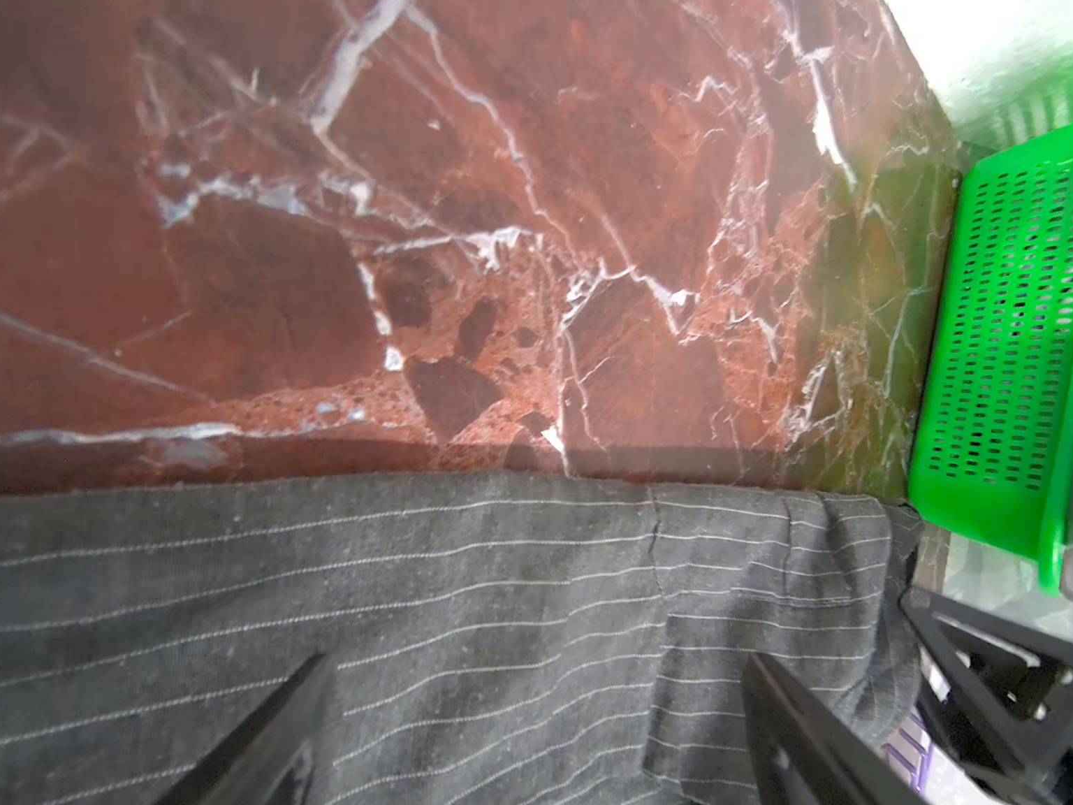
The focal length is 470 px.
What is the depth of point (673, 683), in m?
0.19
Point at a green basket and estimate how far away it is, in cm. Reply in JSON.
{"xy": [1040, 251], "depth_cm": 36.3}
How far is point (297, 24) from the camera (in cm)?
11.1
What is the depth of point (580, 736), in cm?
17.1
